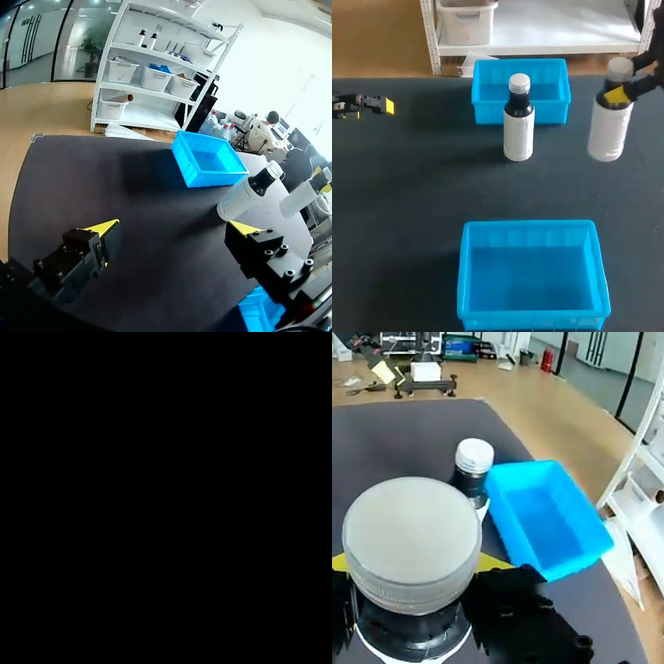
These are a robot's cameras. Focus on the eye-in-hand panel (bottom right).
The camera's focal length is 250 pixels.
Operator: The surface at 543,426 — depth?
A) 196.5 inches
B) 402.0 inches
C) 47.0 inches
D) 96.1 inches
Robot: D) 96.1 inches
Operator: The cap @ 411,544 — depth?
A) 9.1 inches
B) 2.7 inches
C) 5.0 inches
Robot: B) 2.7 inches
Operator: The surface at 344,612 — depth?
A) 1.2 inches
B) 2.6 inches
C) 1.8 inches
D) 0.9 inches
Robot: B) 2.6 inches
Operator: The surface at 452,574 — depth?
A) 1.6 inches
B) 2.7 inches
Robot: B) 2.7 inches
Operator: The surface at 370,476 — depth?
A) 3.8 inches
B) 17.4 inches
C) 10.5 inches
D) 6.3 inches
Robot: B) 17.4 inches
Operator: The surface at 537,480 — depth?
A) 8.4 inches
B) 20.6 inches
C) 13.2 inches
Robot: B) 20.6 inches
